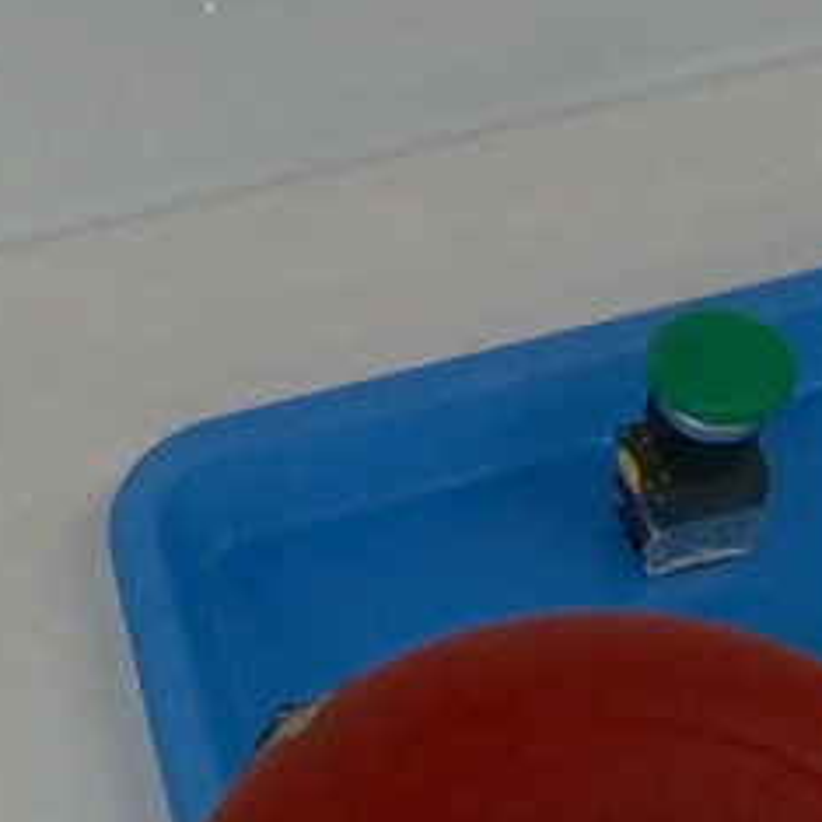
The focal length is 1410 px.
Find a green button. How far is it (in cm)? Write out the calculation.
Position in the image: (722, 365)
Edges: (648, 369), (795, 369)
Apparent size = 795 − 648 = 147 px
Real size ≈ 3.8 cm
Distance from the camera = focal length × real size ÷ apparent size = 1410 × 3.8 ÷ 147 = 36.4 cm
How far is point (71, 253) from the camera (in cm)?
50.3
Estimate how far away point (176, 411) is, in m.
0.454
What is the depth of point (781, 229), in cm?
50.6
